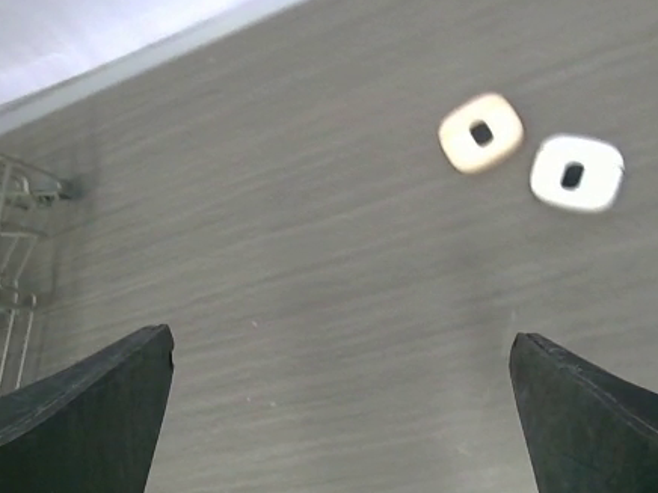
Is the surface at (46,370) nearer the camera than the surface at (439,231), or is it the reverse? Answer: the surface at (439,231)
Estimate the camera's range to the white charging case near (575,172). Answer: 14.2 inches
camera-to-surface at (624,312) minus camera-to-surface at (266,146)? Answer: -5.5 inches
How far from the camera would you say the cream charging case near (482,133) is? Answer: 15.7 inches
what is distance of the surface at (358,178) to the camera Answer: 17.7 inches
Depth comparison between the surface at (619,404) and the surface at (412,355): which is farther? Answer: the surface at (412,355)
